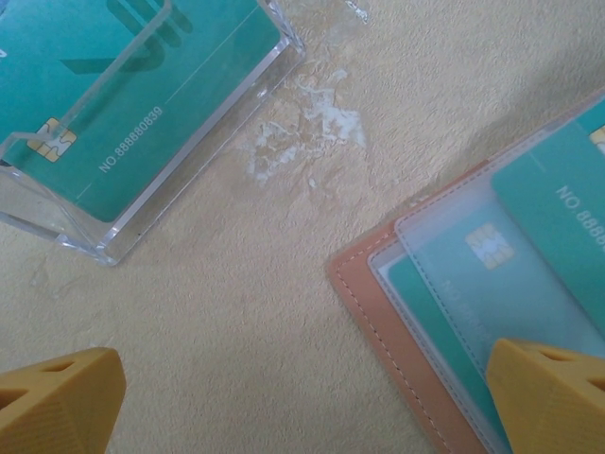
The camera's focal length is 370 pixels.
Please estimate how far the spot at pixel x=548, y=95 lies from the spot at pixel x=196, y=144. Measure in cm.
11 cm
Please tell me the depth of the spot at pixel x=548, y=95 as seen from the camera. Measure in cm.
11 cm
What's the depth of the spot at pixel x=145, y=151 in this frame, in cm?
12 cm
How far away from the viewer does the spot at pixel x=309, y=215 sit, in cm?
12 cm
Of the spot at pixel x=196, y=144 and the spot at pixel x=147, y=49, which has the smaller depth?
the spot at pixel x=147, y=49
